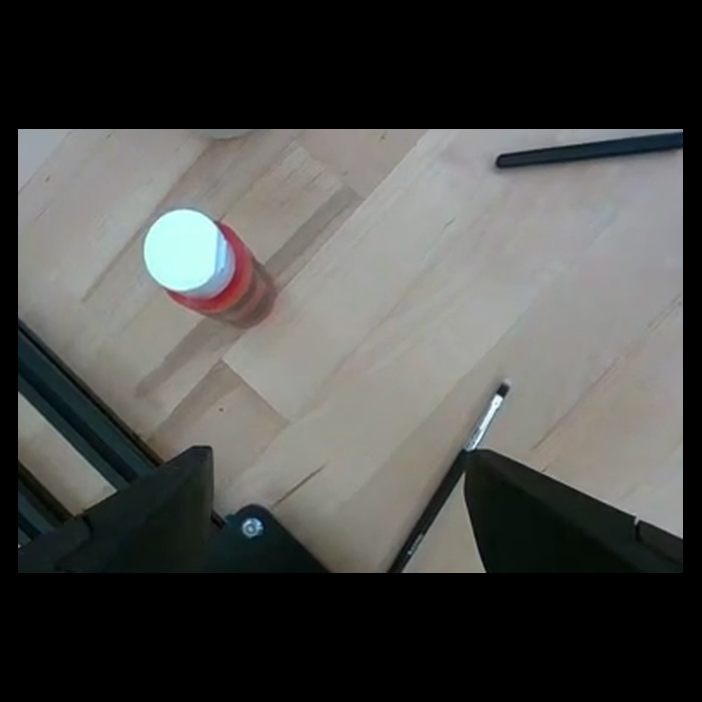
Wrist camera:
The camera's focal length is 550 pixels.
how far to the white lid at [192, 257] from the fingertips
approx 100 mm
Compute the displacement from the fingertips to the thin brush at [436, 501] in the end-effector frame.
You'd move 62 mm right, 93 mm down and 134 mm forward.
